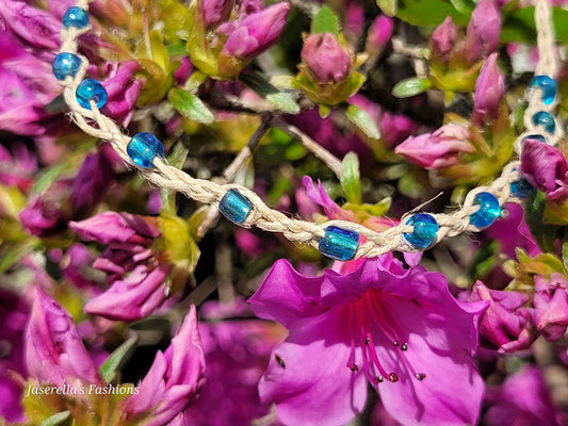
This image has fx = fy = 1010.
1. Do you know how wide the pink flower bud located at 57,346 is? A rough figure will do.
I'd put it at 1 centimetre.
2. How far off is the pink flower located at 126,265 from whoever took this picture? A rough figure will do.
About 17 centimetres.
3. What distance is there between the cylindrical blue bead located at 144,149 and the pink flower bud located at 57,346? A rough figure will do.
Approximately 4 centimetres.
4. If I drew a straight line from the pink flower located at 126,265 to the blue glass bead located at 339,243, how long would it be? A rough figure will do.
Just about 4 centimetres.
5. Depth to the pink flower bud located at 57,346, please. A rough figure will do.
Its depth is about 16 centimetres.
